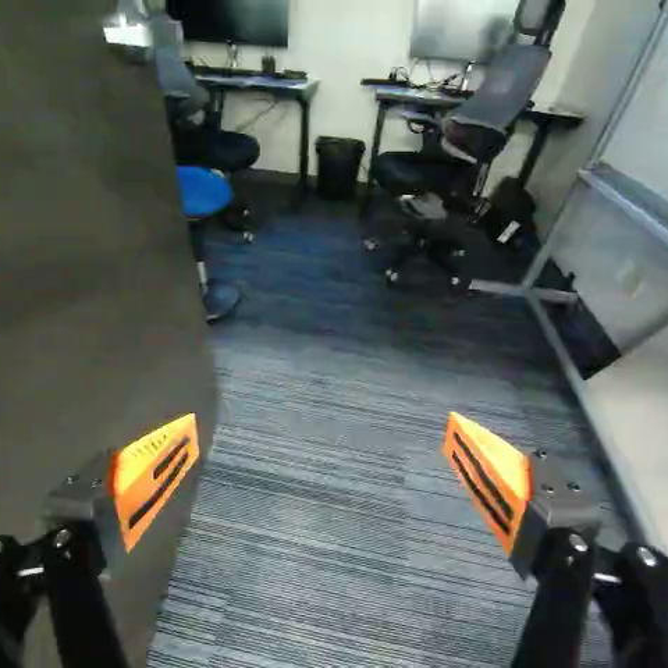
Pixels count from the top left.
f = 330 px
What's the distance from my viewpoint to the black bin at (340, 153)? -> 98.7in.
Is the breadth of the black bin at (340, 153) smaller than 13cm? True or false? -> False.
